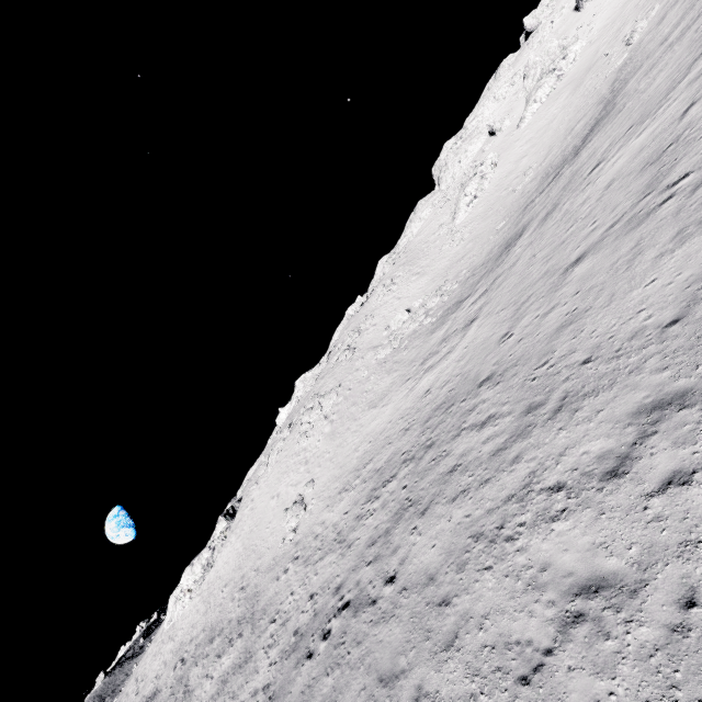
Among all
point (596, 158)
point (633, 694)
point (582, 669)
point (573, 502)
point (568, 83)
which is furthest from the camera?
point (568, 83)

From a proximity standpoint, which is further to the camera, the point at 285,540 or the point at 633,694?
the point at 285,540

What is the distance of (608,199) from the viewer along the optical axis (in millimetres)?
16797

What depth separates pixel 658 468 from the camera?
6.62m

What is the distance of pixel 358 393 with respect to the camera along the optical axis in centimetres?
3425

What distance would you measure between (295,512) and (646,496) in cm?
2609

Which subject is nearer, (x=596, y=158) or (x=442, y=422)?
(x=442, y=422)

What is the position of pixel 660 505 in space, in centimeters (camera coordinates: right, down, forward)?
(543, 270, 615)

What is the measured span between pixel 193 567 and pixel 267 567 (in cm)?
1961

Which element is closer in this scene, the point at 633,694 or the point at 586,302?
the point at 633,694

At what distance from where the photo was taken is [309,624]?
15289mm

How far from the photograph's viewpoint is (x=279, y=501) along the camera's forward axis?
3394 centimetres

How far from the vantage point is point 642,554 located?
231 inches

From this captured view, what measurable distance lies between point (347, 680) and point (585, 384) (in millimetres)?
10934

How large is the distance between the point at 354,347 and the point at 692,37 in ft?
118

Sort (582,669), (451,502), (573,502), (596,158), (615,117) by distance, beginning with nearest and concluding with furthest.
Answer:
(582,669) → (573,502) → (451,502) → (596,158) → (615,117)

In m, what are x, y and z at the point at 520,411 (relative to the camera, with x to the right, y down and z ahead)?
(5.66, 2.03, 11.73)

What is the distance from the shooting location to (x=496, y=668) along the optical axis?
21.6 feet

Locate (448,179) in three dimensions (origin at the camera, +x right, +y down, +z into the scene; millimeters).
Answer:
(16931, -29940, 61219)

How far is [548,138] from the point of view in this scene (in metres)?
39.1

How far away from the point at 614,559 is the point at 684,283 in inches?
299

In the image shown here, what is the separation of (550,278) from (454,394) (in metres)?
7.14

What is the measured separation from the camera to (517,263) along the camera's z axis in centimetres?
2272
